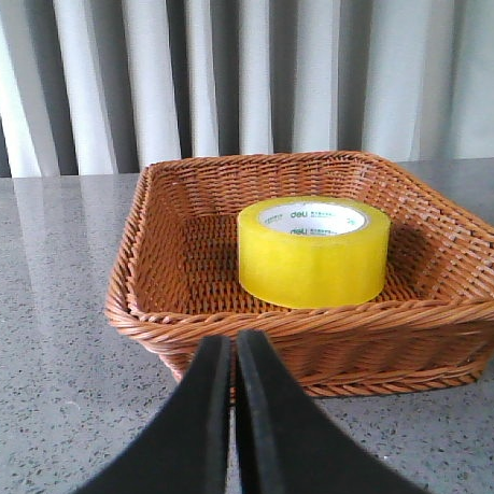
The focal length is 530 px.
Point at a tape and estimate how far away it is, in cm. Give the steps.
Pixel: (312, 252)
Edge pixels: (239, 252), (386, 252)
Size in the image = 386 − 239 = 147 px
Real size ≈ 10.3 cm
Distance = focal length × real size ÷ size in the image = 530 × 10.3 ÷ 147 = 37.1 cm
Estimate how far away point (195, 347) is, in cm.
24.0
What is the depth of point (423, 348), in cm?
26.7
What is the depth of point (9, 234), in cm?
54.0
